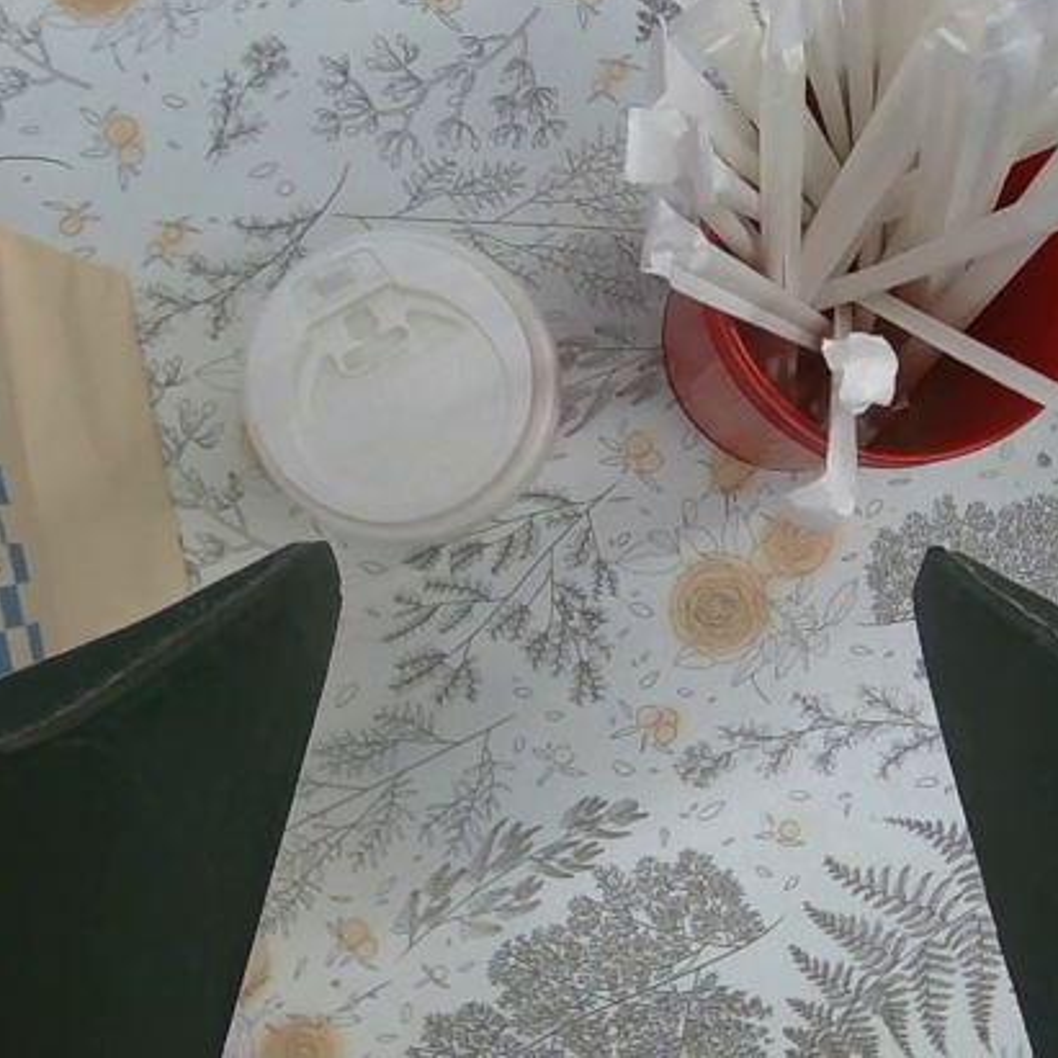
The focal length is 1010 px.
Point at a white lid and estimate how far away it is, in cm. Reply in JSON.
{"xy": [402, 364], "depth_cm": 27.8}
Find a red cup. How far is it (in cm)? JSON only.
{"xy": [1043, 317], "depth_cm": 27.5}
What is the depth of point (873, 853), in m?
0.402
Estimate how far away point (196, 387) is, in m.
0.398
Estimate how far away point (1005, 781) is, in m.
0.116
